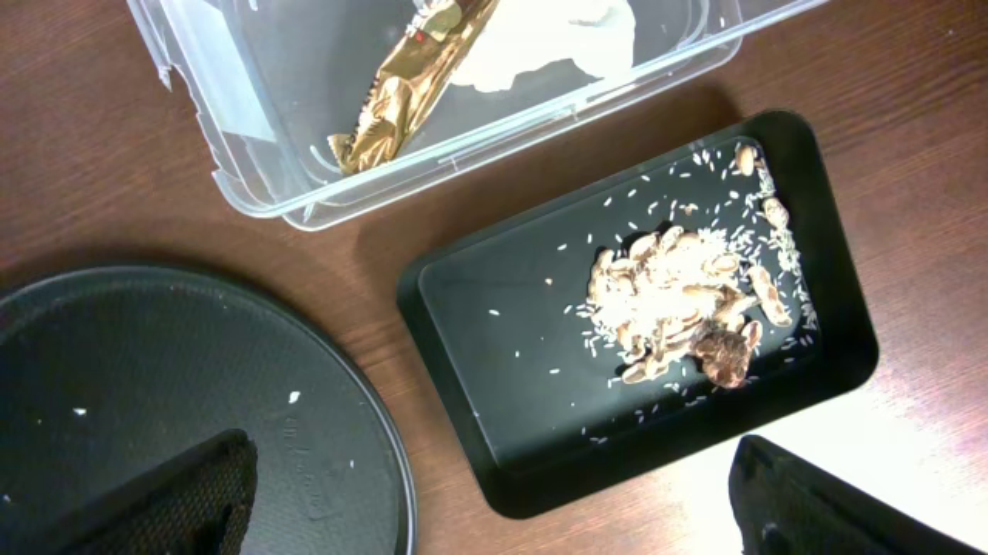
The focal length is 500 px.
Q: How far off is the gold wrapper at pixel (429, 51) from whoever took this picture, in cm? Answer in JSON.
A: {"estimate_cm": 27.8}
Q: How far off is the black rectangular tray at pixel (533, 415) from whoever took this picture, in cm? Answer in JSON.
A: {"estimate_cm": 35.5}
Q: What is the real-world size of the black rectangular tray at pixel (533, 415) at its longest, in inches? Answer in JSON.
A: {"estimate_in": 10.8}
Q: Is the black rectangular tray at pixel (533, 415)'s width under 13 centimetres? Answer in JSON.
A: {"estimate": false}
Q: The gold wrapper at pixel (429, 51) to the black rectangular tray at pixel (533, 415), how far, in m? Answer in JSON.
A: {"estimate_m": 0.246}
